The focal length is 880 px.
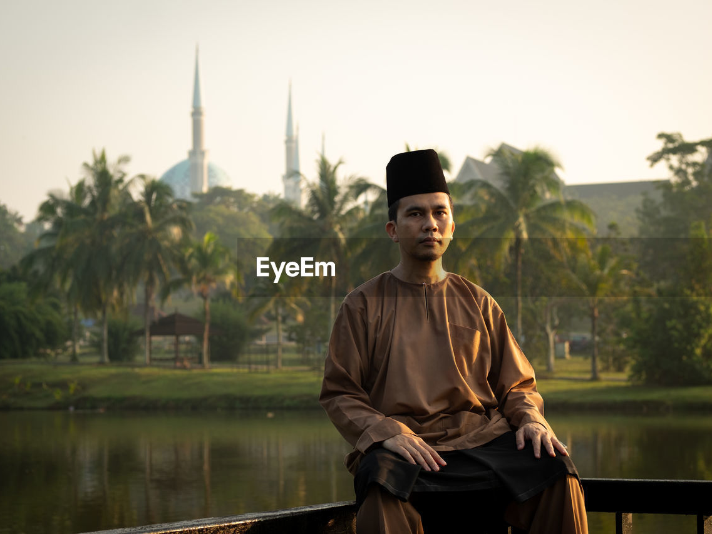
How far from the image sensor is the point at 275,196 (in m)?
67.2

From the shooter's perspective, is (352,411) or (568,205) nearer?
(352,411)

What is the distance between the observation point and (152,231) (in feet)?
105

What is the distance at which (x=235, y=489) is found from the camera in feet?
54.0

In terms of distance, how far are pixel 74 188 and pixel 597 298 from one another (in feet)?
67.1

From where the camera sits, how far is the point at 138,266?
31373 mm

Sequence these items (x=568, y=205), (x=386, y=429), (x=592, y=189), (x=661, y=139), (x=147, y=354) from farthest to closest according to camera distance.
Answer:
(x=592, y=189)
(x=661, y=139)
(x=147, y=354)
(x=568, y=205)
(x=386, y=429)

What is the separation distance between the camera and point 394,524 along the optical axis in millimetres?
1940

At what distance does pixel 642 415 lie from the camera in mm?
23690

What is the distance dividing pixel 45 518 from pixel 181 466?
430 cm

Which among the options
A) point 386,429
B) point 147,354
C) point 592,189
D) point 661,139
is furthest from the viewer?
point 592,189

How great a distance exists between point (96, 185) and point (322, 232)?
10.5 meters

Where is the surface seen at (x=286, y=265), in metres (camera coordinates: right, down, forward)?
(-2.32, -0.04, 29.57)

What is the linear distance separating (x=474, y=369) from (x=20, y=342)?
3418cm

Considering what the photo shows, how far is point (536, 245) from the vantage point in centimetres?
2869

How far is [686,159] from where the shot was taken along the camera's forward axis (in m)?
38.6

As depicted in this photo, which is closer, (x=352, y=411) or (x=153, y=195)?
(x=352, y=411)

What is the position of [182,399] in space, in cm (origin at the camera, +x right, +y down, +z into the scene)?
(-529, 405, 2698)

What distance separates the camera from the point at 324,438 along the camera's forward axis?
22.3 metres

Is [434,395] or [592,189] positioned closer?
[434,395]

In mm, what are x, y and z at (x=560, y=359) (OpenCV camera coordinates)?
(8524, 3832, 36797)

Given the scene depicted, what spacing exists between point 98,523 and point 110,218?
19895 millimetres

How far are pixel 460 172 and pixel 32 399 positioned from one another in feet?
87.0
